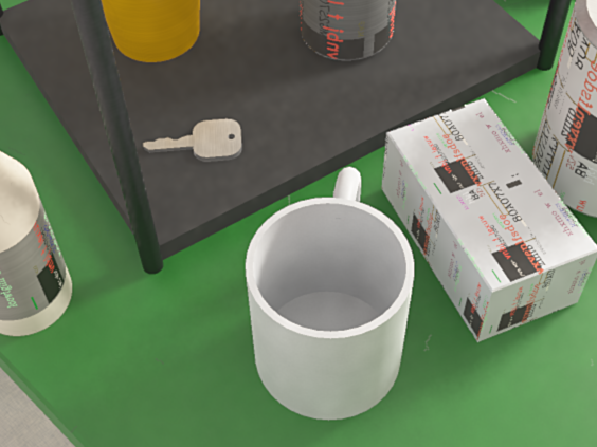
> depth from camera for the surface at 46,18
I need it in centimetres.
Looks like 56.8 cm.
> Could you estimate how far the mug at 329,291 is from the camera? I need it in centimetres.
Roughly 46.4 cm.
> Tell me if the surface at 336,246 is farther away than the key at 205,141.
no
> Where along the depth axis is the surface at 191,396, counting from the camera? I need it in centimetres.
I'd say 43.7 cm.
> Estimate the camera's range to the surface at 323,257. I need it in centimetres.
About 44.0 cm.
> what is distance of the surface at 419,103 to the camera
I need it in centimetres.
Looks like 52.2 cm.
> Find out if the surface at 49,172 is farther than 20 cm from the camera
yes
